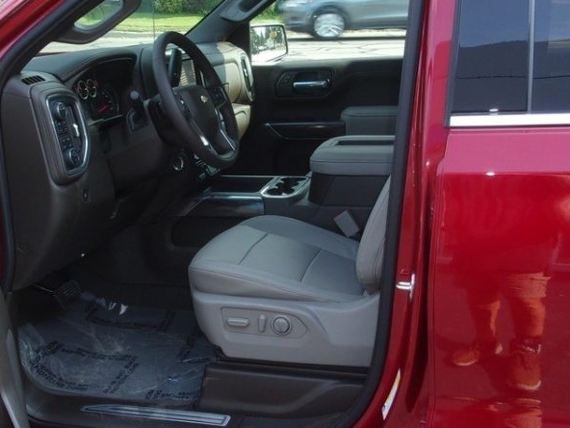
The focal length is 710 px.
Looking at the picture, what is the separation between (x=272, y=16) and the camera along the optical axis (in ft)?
11.1

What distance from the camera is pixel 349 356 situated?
5.78ft

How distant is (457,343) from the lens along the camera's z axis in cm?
131

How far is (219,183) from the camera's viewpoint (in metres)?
3.19

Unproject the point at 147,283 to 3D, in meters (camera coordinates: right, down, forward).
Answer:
(-0.52, 0.27, 2.70)

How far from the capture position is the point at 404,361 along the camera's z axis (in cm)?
144

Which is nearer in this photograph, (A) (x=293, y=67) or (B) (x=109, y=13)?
(B) (x=109, y=13)

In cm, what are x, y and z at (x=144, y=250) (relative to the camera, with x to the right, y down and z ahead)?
(-54, 14, 275)

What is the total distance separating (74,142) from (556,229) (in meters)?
1.39

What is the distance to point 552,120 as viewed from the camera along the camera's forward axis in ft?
4.09

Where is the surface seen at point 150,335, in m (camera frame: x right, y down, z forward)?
(-0.46, 0.42, 2.45)

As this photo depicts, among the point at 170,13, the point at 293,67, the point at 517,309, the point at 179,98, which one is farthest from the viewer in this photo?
the point at 293,67

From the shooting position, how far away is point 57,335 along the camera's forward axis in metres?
2.40

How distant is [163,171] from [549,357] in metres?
1.71

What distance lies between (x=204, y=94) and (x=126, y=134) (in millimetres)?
311

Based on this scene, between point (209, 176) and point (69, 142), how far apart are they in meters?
1.12

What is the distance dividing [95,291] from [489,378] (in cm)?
176

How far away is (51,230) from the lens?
199cm

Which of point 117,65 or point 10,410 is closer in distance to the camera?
point 10,410

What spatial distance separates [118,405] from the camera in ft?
6.32

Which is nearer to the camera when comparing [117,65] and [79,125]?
[79,125]

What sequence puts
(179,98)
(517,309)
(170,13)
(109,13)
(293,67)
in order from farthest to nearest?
(293,67)
(170,13)
(179,98)
(109,13)
(517,309)
